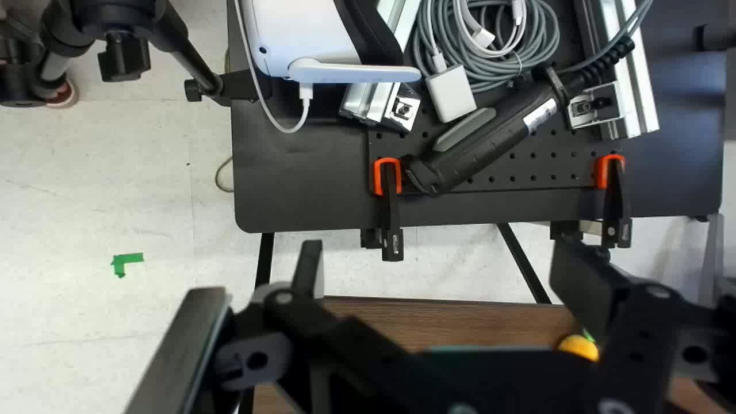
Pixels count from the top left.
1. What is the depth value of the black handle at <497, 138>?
About 441 mm
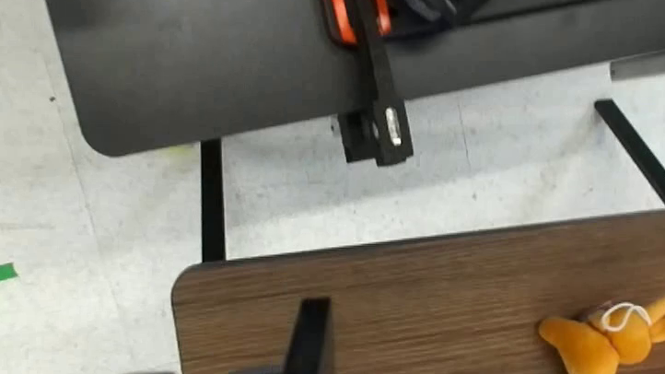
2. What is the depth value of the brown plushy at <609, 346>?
About 411 mm
